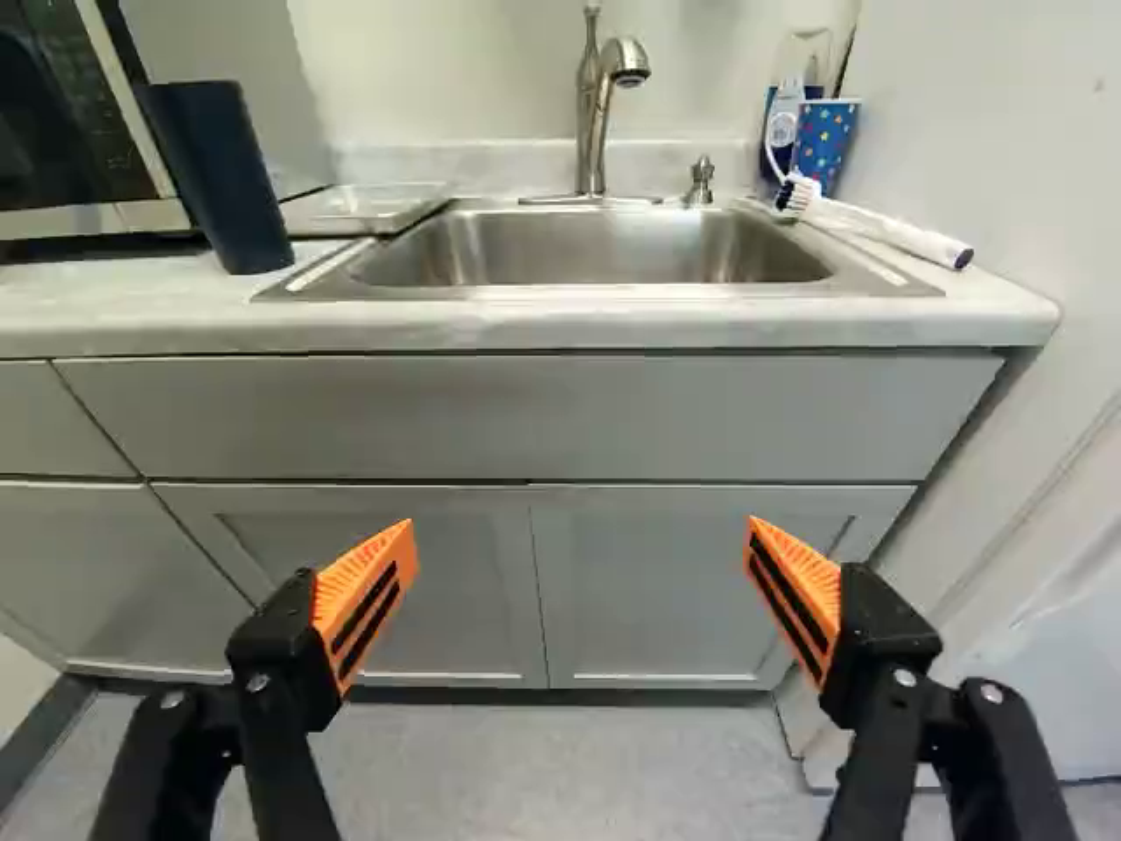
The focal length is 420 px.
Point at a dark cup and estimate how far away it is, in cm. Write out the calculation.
Pixel: (221, 174)
Opposite edges: (176, 188), (263, 160)
Size in pixels = √((263 − 176)² + (188 − 160)²) = 91 px
Actual size ≈ 8.5 cm
Depth = focal length × actual size ÷ size in pixels = 420 × 8.5 ÷ 91 = 39.2 cm
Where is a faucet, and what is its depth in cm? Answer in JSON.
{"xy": [596, 104], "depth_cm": 62.8}
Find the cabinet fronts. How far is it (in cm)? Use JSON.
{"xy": [701, 410], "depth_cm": 39.9}
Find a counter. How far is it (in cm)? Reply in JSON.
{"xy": [701, 319], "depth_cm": 35.9}
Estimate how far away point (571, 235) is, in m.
0.744
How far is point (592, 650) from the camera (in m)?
0.685
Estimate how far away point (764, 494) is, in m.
0.455
